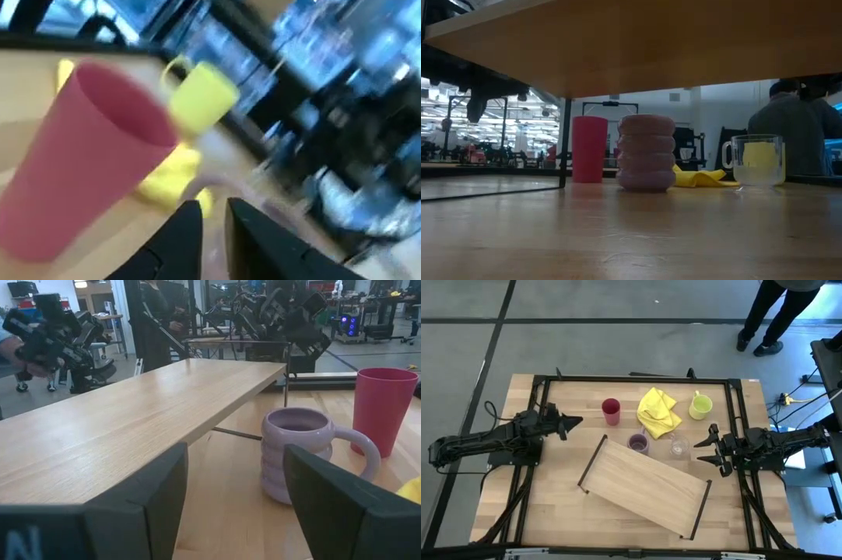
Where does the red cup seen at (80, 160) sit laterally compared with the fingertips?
Left by 60 mm

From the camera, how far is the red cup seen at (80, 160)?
211 mm

